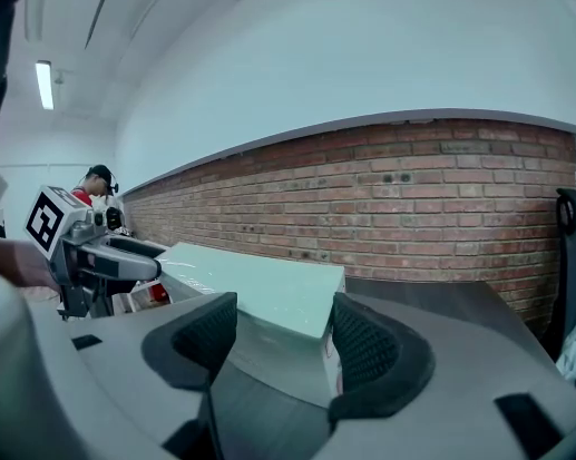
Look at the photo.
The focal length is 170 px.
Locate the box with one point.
(264, 291)
